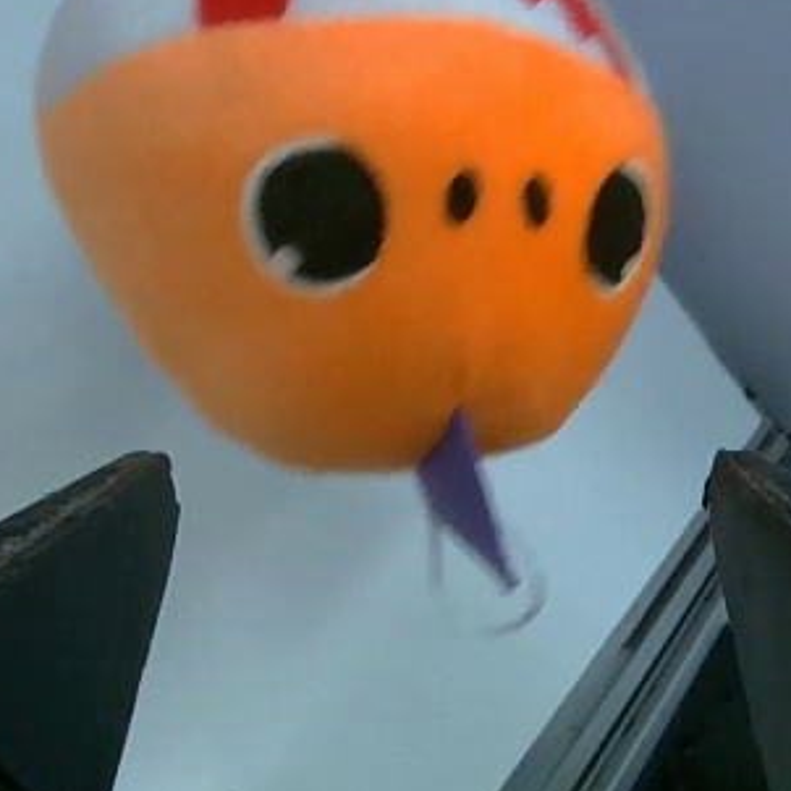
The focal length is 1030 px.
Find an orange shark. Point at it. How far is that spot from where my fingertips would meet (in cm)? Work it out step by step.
Where the fingertips would meet: at (441, 472), depth ≈ 14.9 cm
Orange shark: at (349, 124), depth ≈ 15.2 cm
Ahead = object depth - fingertip depth = 15.2 - 14.9 = 0.3 cm
Right of the fingertips ≈ -1.4 cm
Down from the fingertips ≈ -5.1 cm
Distance = √(ahead² + right² + down²) = √(0.3² + (-1.4)² + (-5.1)²) = 5.3 cm
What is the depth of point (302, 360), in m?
0.162
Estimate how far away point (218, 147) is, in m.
0.153
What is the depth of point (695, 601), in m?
0.536
